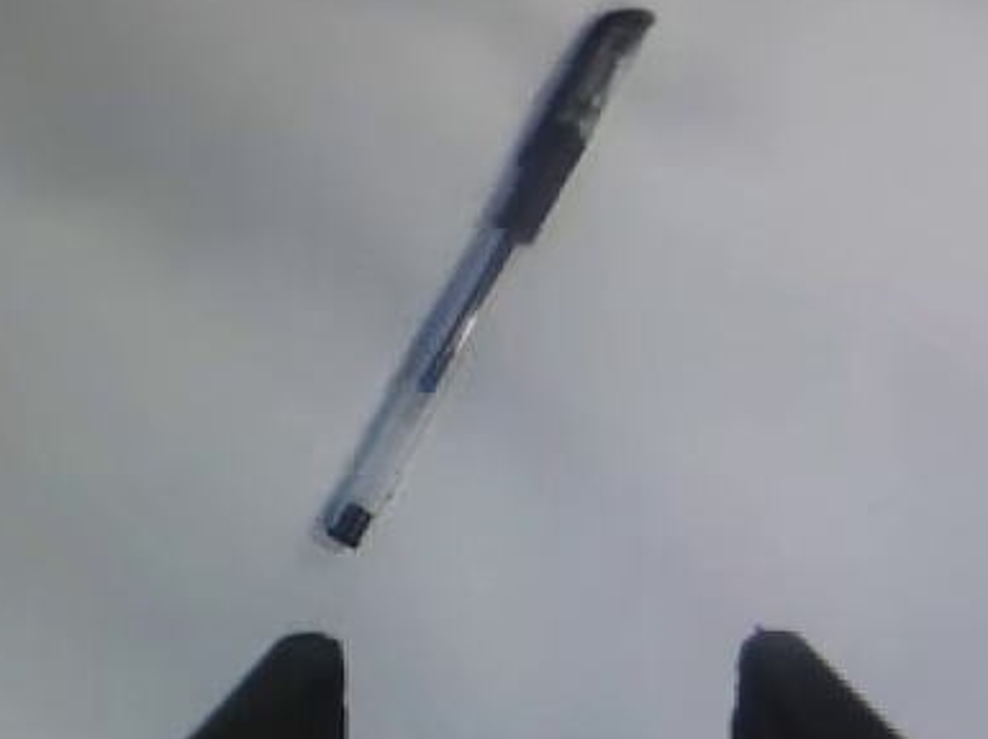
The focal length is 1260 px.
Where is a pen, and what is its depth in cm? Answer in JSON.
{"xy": [560, 132], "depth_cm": 30.9}
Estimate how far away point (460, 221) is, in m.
0.301
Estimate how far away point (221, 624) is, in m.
0.275
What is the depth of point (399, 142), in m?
0.299
